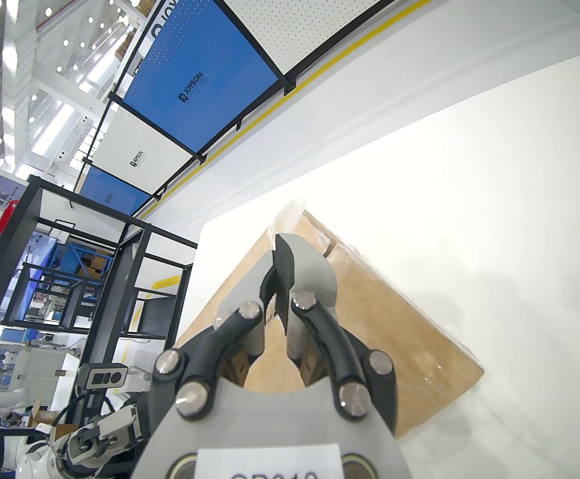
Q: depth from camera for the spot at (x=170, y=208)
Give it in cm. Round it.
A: about 278 centimetres
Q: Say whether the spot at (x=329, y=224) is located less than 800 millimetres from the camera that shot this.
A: yep
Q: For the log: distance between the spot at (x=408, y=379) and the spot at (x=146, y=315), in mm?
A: about 2079 millimetres
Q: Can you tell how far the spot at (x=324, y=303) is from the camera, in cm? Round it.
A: about 9 centimetres
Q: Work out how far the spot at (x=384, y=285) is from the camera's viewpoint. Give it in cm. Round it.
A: about 16 centimetres
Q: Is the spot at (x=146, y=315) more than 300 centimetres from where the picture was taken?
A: nope
